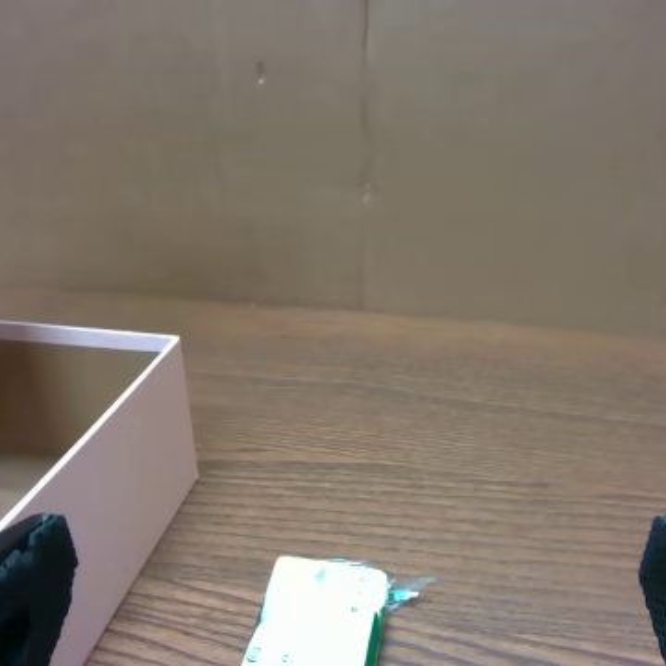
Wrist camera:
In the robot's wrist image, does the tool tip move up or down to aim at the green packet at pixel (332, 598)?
Nudge it down.
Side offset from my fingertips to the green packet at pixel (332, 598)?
I'd say 0.4 in to the left.
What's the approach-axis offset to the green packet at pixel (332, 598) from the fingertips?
Still 5.2 in.
